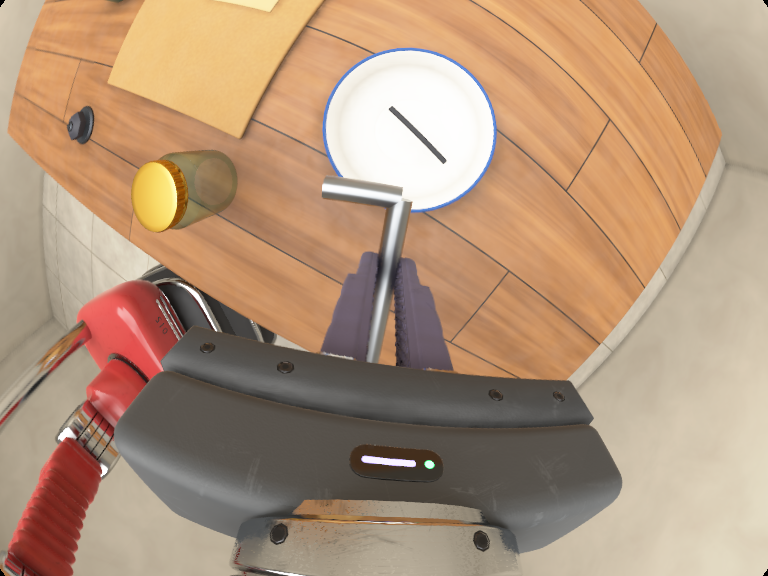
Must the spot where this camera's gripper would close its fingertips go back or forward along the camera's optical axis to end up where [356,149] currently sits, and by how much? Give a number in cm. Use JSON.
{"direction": "forward", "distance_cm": 8.9}

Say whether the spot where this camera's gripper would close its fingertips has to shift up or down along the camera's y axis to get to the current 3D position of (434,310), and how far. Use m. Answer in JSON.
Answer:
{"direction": "down", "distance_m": 0.024}

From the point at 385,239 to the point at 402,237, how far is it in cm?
1.1

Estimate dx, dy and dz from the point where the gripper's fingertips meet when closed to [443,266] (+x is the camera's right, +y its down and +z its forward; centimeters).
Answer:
(7.7, -1.5, 16.5)

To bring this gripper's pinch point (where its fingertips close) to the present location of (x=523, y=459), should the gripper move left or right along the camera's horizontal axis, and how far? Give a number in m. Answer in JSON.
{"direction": "right", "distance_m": 0.030}

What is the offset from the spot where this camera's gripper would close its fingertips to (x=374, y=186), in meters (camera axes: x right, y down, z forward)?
(-0.008, -0.050, -0.038)

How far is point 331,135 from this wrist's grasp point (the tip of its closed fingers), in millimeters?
168

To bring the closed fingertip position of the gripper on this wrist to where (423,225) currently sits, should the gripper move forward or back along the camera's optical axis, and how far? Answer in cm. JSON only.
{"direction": "forward", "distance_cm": 14.2}

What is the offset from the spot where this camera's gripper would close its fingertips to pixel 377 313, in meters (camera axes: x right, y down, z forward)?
(-0.006, 0.031, -0.001)

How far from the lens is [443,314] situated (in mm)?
405

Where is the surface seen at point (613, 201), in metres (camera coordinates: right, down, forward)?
(0.341, -0.129, 0.317)

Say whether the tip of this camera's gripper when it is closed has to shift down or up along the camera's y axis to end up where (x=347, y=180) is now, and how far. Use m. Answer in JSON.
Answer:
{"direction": "up", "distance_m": 0.055}

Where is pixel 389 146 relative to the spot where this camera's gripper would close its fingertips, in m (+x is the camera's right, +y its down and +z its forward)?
(0.005, -0.150, 0.095)

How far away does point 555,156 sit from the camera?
0.984ft

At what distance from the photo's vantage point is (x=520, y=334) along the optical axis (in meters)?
0.42

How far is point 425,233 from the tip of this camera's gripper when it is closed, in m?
0.17

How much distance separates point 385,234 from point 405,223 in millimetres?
15

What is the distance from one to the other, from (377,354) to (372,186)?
129 mm

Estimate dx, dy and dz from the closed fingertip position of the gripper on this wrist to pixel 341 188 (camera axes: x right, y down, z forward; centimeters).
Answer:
(-2.8, -4.9, -3.8)

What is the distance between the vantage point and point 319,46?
0.826 ft
